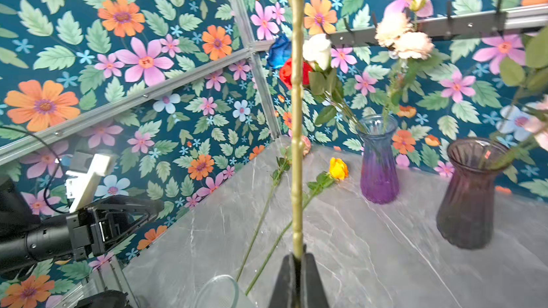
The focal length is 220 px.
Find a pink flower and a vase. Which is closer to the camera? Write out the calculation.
Pink flower: at (147, 61), depth ≈ 68.6 cm
Vase: at (464, 218), depth ≈ 45.5 cm
Comparison: 45.5 < 68.6
Closer to the camera: vase
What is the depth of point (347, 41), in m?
0.623
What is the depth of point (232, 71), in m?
0.910
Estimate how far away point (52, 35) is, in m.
0.535
